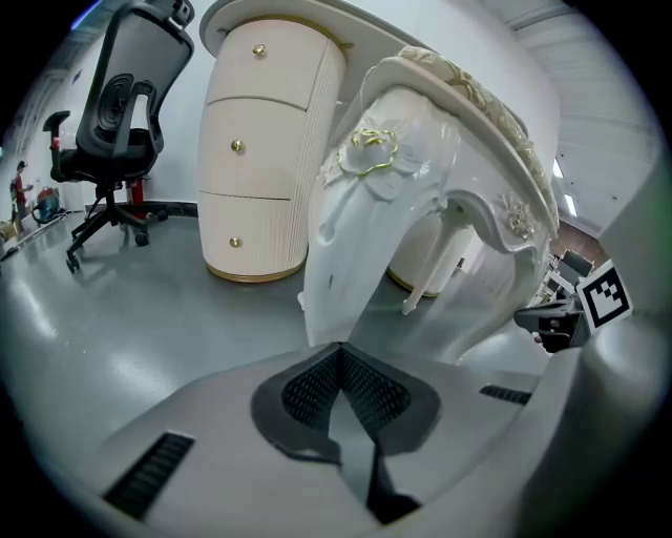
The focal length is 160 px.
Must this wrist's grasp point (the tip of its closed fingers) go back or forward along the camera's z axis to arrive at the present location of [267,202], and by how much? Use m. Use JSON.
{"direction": "forward", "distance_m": 0.220}

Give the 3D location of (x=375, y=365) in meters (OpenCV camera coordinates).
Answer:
(0.021, 0.054, 0.078)

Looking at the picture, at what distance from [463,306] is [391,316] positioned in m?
0.486

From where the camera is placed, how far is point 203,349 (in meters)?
0.246

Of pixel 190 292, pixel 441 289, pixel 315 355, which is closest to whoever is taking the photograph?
pixel 315 355

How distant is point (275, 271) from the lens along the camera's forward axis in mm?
444

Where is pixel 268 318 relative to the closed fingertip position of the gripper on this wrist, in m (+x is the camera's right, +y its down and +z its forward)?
(-0.176, 0.074, 0.249)

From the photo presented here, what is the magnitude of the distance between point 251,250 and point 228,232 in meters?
0.072

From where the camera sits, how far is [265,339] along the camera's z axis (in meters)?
0.310

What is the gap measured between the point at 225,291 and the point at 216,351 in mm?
180

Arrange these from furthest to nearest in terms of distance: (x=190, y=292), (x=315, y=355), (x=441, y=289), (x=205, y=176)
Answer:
(x=441, y=289)
(x=190, y=292)
(x=205, y=176)
(x=315, y=355)

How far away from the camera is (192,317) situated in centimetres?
29.2

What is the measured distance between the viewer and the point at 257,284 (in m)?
0.443

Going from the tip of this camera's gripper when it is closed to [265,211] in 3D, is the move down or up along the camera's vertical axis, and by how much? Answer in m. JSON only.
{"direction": "up", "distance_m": 0.182}

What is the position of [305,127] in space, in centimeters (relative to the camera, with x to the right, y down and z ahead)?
(-7.2, -31.3, 28.5)

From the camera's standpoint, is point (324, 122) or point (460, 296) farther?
point (460, 296)

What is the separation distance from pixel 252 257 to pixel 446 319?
0.701m

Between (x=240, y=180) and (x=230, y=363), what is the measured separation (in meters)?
0.372

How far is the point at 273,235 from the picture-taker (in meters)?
0.383

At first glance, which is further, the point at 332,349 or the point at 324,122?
the point at 324,122

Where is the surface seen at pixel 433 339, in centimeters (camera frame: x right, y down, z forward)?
(30.0, 22.9, 42.5)

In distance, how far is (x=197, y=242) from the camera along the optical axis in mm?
541

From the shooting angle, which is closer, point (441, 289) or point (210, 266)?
point (210, 266)

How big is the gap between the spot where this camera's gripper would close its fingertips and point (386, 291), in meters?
0.503

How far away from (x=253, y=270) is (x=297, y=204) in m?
0.214

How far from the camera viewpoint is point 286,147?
28.6cm

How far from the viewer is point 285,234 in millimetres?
405
